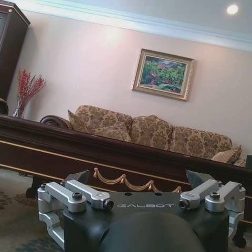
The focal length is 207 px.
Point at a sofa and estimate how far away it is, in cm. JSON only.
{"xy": [146, 132], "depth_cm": 262.3}
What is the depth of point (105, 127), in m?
2.577
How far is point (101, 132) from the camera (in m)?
2.413
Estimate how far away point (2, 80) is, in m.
2.889
